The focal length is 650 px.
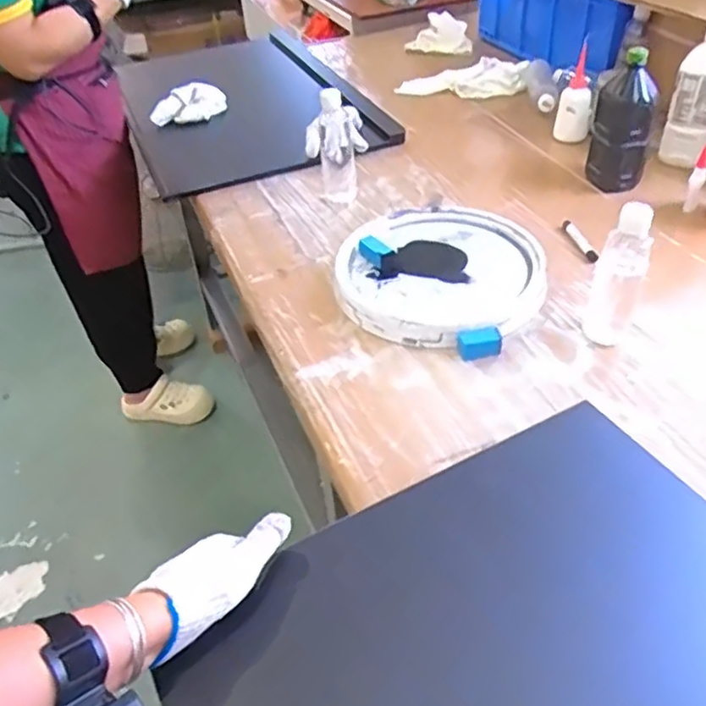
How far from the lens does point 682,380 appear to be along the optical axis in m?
0.81

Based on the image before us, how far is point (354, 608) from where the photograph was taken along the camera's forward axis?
56.8 centimetres

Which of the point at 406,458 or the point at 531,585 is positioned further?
the point at 406,458

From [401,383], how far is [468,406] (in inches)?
3.46

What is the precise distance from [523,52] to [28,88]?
3.787ft

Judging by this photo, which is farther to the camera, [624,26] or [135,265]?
[135,265]

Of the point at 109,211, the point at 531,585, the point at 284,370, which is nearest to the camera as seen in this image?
the point at 531,585

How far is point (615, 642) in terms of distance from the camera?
0.60m

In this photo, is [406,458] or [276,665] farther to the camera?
[406,458]

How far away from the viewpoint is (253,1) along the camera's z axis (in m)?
2.27

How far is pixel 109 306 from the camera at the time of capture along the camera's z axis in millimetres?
1616

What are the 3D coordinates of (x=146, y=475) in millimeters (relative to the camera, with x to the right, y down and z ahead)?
(-599, 355, 1887)

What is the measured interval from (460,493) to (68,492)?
1.57 metres

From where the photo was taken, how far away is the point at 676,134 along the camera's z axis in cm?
115.5

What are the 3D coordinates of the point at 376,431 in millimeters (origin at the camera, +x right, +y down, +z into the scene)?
(27, 91, 758)

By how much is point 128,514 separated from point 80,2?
1275 mm

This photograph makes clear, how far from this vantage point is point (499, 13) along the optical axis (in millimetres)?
1693

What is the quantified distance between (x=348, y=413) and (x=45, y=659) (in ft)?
1.41

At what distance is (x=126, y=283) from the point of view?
158.3 centimetres

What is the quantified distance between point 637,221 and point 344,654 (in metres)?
0.54

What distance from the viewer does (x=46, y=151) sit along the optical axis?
1.17 m

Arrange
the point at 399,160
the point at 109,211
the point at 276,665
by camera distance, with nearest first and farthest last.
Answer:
the point at 276,665 < the point at 399,160 < the point at 109,211

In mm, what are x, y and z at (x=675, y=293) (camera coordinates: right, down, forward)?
(461, -85, 930)
